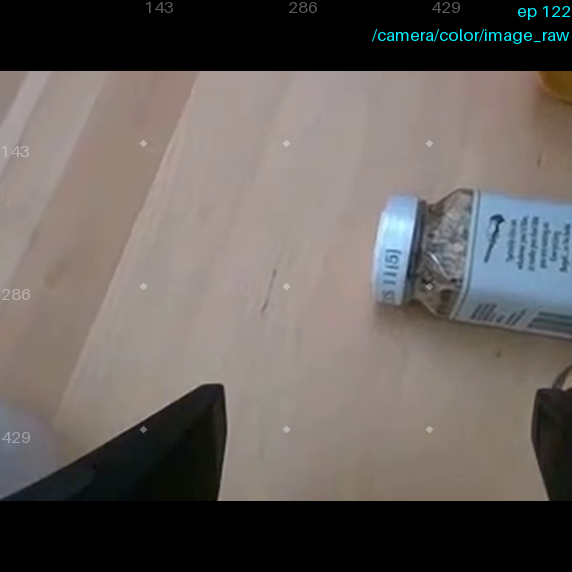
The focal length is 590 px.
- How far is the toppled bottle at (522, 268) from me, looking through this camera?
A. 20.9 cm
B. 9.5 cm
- A. 20.9 cm
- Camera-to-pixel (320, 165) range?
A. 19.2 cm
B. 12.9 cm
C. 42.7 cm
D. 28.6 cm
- D. 28.6 cm
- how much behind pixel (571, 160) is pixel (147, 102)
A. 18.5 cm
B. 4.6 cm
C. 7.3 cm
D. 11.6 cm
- B. 4.6 cm
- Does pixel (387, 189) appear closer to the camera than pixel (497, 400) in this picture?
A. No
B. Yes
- A. No
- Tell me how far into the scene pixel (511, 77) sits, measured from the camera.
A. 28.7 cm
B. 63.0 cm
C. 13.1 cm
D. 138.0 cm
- A. 28.7 cm
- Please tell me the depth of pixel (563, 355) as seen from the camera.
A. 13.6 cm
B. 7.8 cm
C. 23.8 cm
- C. 23.8 cm
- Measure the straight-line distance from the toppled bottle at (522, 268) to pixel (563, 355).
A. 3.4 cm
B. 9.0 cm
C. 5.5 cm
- C. 5.5 cm
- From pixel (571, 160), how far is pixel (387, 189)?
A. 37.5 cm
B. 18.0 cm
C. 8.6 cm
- C. 8.6 cm
